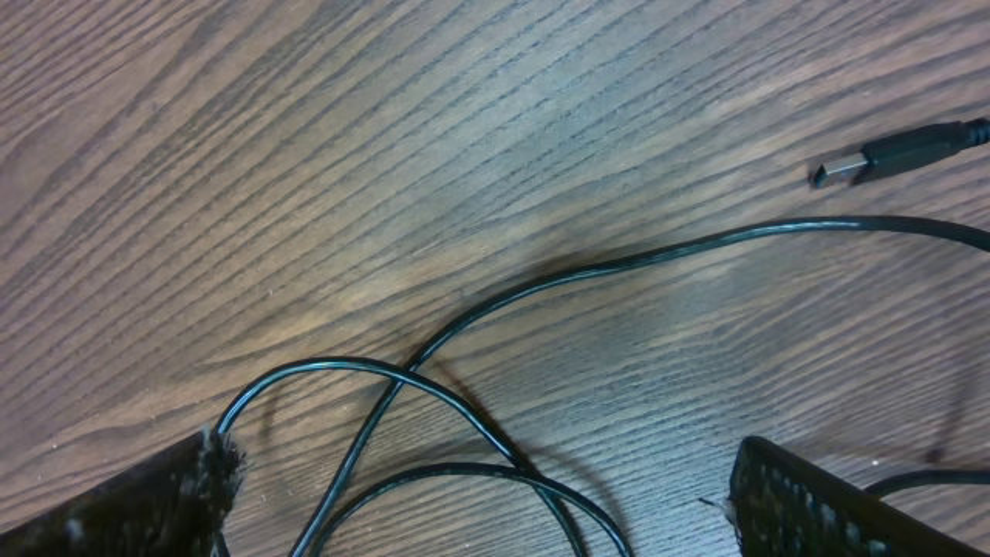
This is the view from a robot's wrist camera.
[request] what's the side-to-side gap from the fingers to the black plug located at (899, 153)
1. left 0.133 meters
2. right 0.133 meters
[reply] 2.
[request] Find the depth of the black plug located at (899, 153).
1. 0.112 meters
2. 0.162 meters
[reply] 2.
